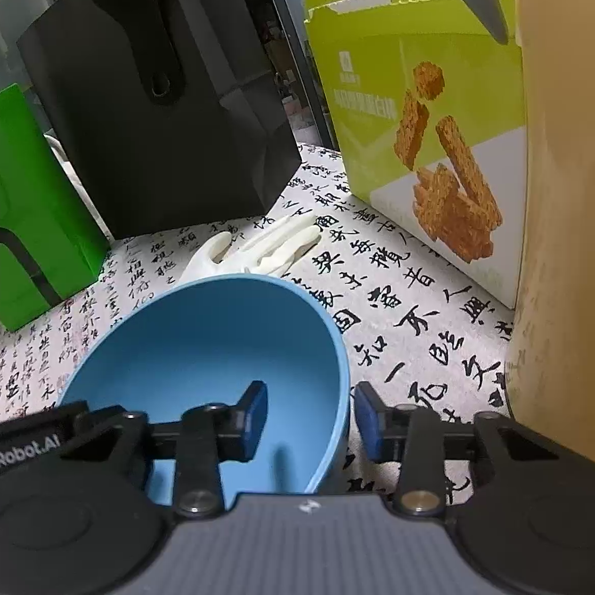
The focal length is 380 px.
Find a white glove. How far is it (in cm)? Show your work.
Pixel: (259, 247)
Endpoints: (183, 271), (319, 237)
Apparent size = sqrt((319 - 183)^2 + (271 - 237)^2) = 140 px
True size: about 12.2 cm
Depth = focal length * true size / apparent size = 380 * 12.2 / 140 = 33.1 cm
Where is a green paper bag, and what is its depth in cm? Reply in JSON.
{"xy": [10, 219], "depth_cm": 32.5}
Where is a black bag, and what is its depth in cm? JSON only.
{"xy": [168, 102], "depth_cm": 31.2}
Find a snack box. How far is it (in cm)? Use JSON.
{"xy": [417, 112], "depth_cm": 19.8}
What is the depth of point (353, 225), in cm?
32.6
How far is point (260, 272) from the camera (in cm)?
30.4
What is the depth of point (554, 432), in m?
0.13
